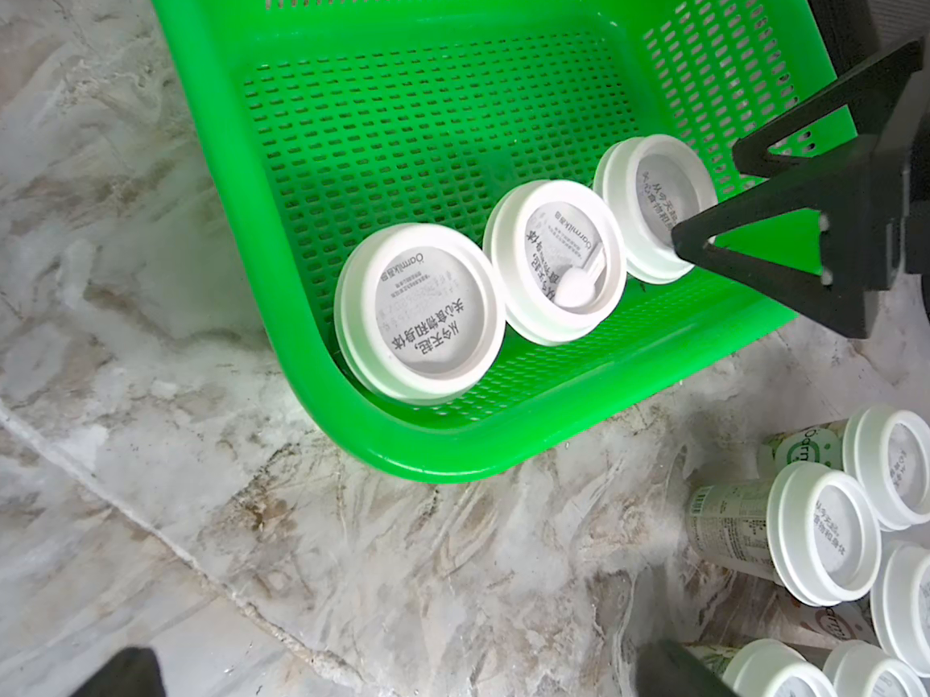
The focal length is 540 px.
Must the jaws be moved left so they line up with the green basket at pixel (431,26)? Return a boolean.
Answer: false
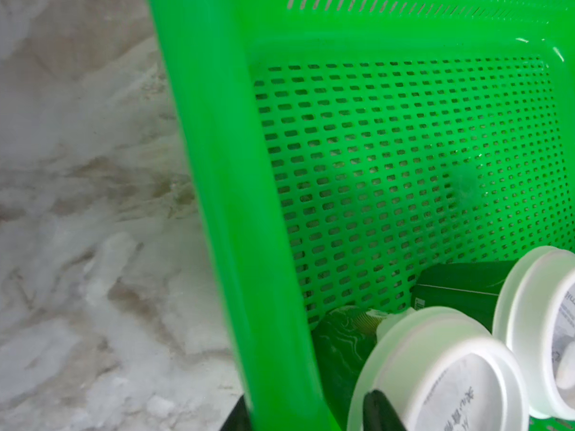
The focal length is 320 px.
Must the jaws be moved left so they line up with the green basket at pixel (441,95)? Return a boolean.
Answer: false
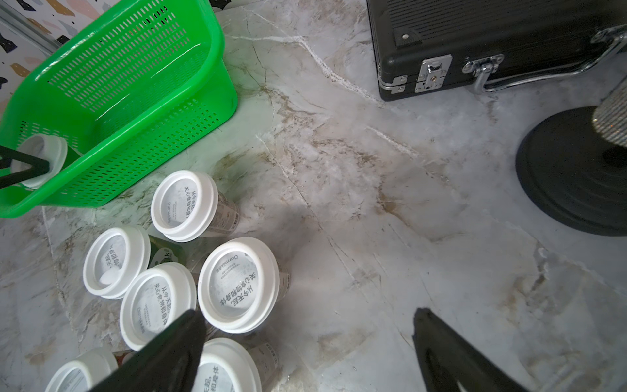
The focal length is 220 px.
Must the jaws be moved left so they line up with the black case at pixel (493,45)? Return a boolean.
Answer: false
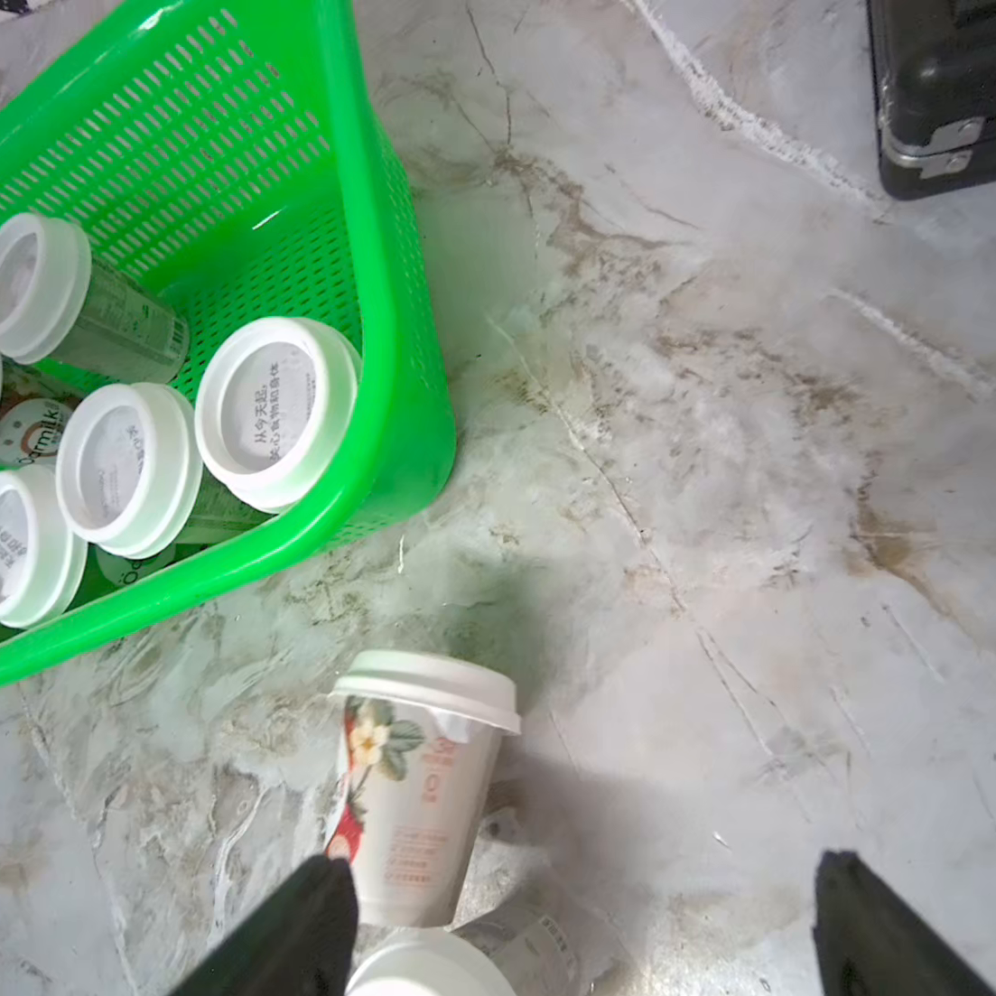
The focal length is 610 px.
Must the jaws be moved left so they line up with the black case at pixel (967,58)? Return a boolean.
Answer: false
